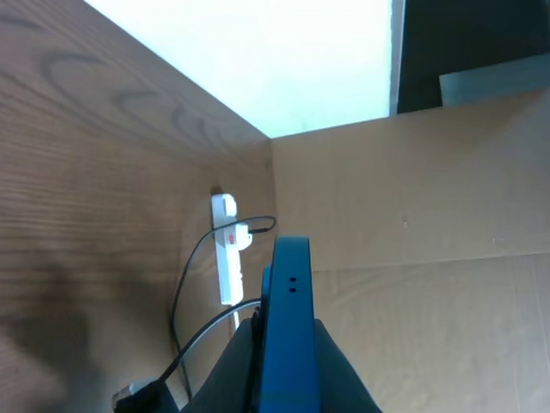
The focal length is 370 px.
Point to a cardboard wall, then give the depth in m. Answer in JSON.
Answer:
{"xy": [454, 230], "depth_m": 0.942}

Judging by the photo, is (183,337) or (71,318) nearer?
(71,318)

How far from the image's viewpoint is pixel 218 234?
0.70m

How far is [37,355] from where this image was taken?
0.33m

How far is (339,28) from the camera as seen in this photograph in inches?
22.02

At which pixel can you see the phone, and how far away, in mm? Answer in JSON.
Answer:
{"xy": [288, 316], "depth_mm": 81}

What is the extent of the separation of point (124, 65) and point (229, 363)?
1.713ft

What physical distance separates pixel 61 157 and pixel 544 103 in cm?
103.2

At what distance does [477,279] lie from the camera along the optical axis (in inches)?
35.99

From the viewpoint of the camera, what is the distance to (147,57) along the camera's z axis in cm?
55.7

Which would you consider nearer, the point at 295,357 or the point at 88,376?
the point at 295,357

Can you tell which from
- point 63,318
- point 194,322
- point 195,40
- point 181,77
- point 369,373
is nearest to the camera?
point 63,318

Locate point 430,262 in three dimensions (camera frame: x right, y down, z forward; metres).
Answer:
(0.404, 0.145, 0.958)

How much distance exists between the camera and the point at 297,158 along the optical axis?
111.0cm

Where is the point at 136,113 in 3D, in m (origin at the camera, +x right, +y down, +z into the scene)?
(-0.191, -0.129, 0.519)

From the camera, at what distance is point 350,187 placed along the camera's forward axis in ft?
3.44

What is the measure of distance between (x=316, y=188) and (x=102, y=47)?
0.72 m

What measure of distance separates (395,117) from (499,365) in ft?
2.22

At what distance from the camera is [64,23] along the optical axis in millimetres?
410
